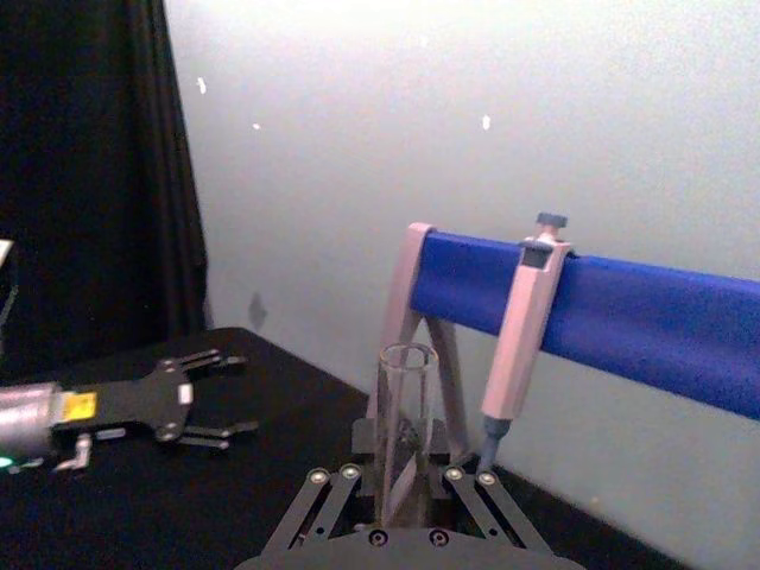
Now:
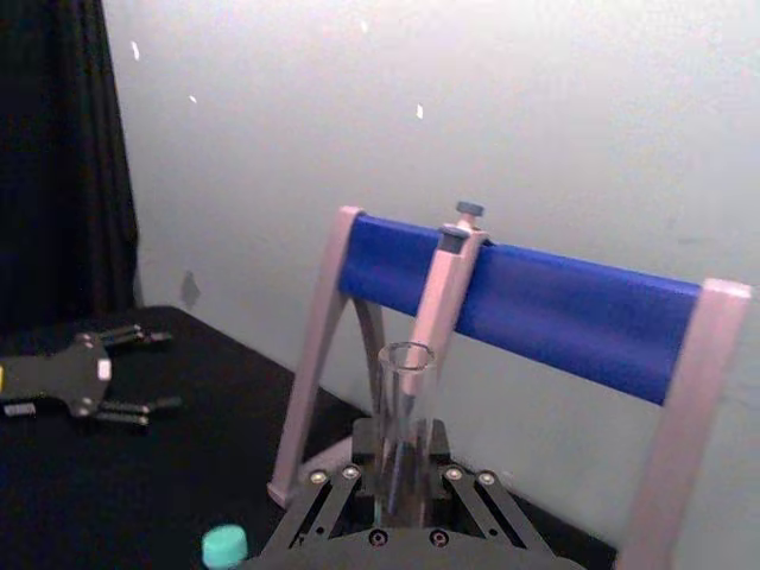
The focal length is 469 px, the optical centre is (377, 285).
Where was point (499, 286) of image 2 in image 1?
[587, 301]
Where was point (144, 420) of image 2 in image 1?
[223, 444]
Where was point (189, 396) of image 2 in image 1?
[262, 416]
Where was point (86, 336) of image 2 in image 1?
[167, 361]
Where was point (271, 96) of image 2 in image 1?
[331, 118]
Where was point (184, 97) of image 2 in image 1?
[248, 126]
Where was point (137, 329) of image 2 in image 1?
[214, 353]
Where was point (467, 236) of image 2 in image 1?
[551, 250]
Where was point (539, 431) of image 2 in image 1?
[632, 453]
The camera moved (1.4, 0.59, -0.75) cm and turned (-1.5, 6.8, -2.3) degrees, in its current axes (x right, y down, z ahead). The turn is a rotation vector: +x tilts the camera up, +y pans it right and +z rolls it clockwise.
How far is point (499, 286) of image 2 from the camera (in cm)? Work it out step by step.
In image 1: (587, 301)
Lens distortion: small
Without the rotation = (587, 301) rotated by (1.5, -6.8, 2.3) degrees = (523, 295)
Parallax in x = 523 - 499 = 24 px
Pixels from centre = 523 - 377 = 146 px
Depth = (focal length * move right - pixels from centre * move ahead) / parallax = (469 * 1.4 - 146 * (-0.75)) / 24 = (656.6 - (-109.5)) / 24 = 766.1 / 24 = 31.9 cm
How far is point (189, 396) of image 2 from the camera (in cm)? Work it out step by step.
In image 1: (262, 416)
Lens distortion: small
Without the rotation = (262, 416) rotated by (1.5, -6.8, 2.3) degrees = (197, 402)
Parallax in x = 197 - 189 = 8 px, too small to triangulate
Estimated depth ~ 59.6 cm
